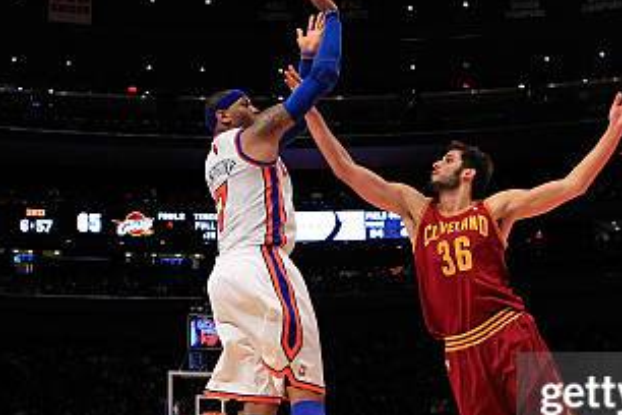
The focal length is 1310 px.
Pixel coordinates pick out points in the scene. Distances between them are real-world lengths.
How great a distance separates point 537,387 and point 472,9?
32.7 meters

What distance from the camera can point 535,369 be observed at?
24.6ft

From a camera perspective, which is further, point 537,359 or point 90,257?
point 90,257

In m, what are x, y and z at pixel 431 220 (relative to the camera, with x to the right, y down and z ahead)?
(0.71, 0.08, 7.67)

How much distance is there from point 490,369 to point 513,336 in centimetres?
22

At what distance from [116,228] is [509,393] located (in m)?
32.2

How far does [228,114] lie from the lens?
23.5ft

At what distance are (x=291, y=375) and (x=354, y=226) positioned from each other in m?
32.2

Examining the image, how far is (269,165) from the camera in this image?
6.95m

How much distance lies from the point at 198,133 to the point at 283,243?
30.5 meters

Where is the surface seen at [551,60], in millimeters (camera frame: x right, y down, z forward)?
(7278, -4458, 39486)

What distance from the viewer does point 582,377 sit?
33374 millimetres

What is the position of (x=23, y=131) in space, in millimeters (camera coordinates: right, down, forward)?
(-7697, -2028, 36009)

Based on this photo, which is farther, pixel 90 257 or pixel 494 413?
pixel 90 257

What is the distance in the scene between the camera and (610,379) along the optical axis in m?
33.4

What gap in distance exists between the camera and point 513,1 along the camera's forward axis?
37.8 metres

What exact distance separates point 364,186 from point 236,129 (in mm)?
1012

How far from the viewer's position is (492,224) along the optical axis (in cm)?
748

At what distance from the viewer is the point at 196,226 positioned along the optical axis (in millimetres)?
39332

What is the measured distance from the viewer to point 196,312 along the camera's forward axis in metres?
25.8
